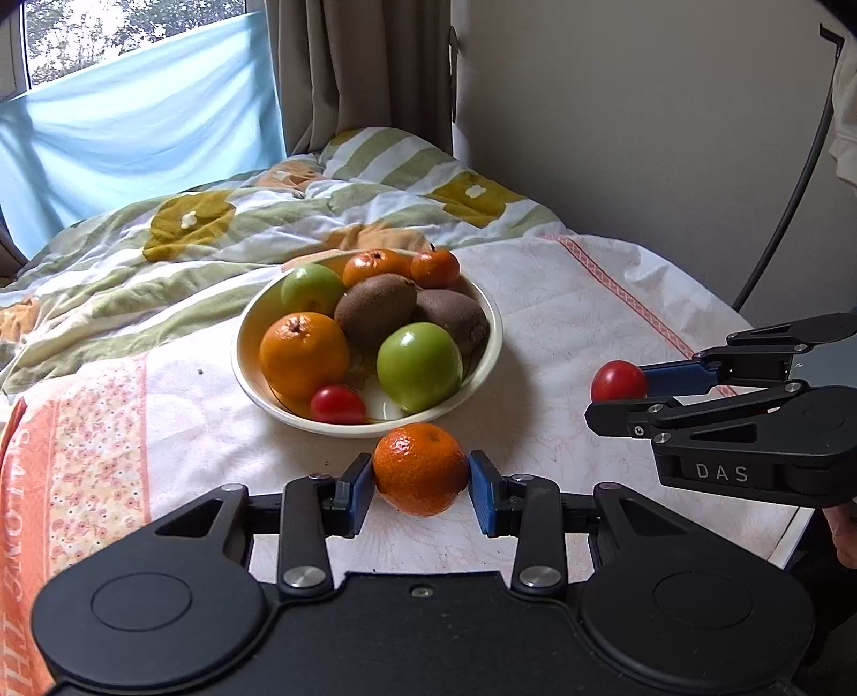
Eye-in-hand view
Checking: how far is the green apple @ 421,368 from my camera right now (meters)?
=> 0.235
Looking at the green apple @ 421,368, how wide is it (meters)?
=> 0.052
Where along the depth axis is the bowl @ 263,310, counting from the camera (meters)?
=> 0.306
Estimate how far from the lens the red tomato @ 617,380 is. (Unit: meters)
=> 0.188
